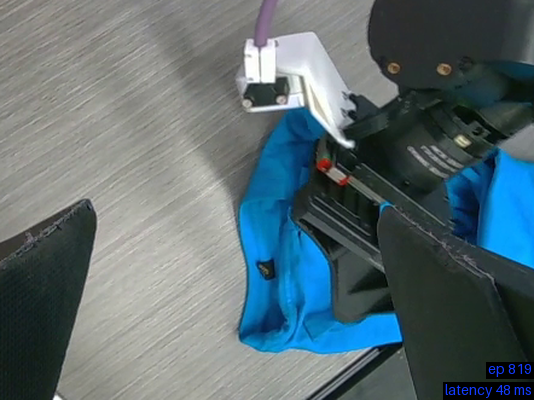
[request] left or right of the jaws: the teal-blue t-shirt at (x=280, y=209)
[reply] It's right for the teal-blue t-shirt at (x=280, y=209).
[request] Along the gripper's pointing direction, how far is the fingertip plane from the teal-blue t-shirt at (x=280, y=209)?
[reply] Still 0.144 m.
